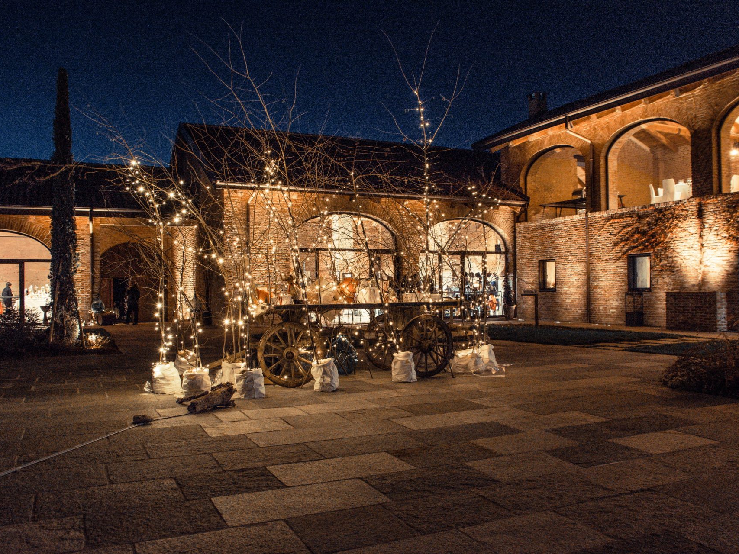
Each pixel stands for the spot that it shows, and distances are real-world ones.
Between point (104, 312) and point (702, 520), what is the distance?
17644 millimetres

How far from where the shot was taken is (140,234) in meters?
18.6

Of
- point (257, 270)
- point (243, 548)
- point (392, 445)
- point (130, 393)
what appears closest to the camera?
point (243, 548)

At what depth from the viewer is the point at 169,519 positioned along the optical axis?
2.78 meters

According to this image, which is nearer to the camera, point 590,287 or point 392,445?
point 392,445

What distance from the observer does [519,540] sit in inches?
98.9

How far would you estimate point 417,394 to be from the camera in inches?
234

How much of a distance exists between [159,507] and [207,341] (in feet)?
28.2

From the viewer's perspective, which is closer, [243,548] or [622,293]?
[243,548]

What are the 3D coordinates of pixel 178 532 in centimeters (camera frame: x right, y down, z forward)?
(-83, 111, 263)

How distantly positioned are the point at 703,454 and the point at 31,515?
3.79 m

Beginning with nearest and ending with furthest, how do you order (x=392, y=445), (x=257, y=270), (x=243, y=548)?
(x=243, y=548), (x=392, y=445), (x=257, y=270)

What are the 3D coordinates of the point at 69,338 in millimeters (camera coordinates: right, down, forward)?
(-5491, 1128, 11133)

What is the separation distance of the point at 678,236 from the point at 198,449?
13392 millimetres

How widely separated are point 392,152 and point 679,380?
13697mm

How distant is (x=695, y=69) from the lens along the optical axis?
13184 millimetres

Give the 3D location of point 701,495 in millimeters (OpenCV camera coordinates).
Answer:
(1689, 1111, 3019)

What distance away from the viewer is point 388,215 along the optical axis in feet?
25.8

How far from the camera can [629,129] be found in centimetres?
1549

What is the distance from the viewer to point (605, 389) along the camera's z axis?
6050 mm

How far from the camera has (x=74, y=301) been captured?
456 inches

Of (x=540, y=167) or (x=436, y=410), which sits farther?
(x=540, y=167)

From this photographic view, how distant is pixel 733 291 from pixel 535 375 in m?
8.42
